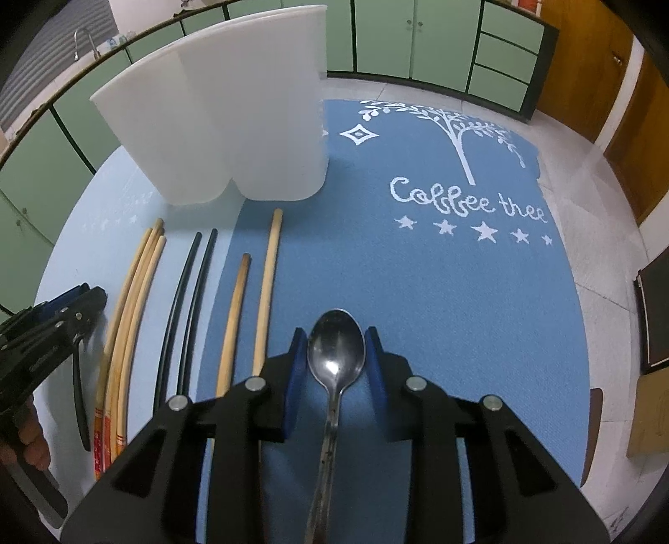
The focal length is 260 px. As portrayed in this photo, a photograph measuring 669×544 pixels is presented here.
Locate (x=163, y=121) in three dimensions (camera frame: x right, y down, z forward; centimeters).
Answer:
(-10.1, -9.0, 10.5)

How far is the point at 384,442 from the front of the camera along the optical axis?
10.1 cm

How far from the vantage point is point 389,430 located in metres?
0.066

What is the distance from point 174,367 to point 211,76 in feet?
0.513

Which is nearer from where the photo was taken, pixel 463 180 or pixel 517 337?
pixel 517 337

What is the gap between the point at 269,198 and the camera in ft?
0.555

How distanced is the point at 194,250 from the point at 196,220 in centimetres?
2.9

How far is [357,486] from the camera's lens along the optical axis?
0.299 feet

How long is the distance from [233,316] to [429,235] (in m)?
0.124

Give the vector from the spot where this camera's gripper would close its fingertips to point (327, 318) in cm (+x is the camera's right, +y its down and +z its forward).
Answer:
(-0.5, -1.5, -0.6)

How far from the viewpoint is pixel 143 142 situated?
0.375ft

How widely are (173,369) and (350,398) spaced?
10.2cm

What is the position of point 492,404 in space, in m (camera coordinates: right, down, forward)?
(0.050, 0.042, 0.063)

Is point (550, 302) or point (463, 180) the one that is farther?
point (463, 180)

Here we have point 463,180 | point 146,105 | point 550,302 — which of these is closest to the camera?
point 146,105

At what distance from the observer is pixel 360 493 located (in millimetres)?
89

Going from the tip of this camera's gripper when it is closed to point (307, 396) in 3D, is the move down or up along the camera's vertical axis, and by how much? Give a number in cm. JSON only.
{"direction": "down", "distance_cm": 2.2}

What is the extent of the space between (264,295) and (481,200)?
162 mm

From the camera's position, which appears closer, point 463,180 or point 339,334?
point 339,334

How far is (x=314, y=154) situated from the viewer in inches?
5.62

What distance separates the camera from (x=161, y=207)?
0.180 m

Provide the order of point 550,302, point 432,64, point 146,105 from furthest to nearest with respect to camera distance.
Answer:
point 432,64 → point 550,302 → point 146,105

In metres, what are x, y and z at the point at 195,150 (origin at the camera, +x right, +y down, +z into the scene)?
(-0.091, -0.081, 0.135)

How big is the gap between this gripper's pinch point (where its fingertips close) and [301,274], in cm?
4.4

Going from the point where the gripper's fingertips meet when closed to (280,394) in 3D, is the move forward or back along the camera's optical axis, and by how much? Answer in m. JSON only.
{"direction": "back", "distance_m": 0.054}

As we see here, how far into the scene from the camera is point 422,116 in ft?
0.706

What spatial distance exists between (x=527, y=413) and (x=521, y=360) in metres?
0.032
